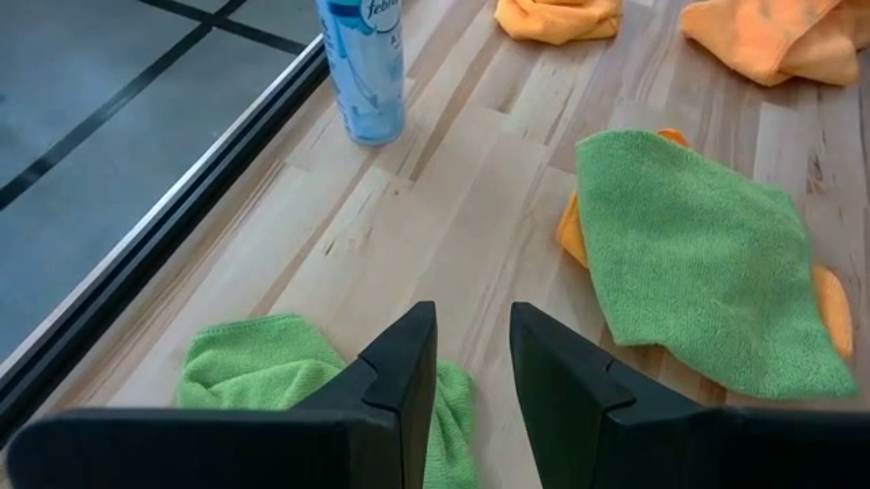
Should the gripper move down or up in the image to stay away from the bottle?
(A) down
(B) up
A
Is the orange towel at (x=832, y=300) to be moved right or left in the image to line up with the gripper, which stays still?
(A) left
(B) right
A
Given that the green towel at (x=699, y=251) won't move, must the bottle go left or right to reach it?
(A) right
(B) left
A
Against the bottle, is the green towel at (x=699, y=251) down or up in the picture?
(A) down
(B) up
A
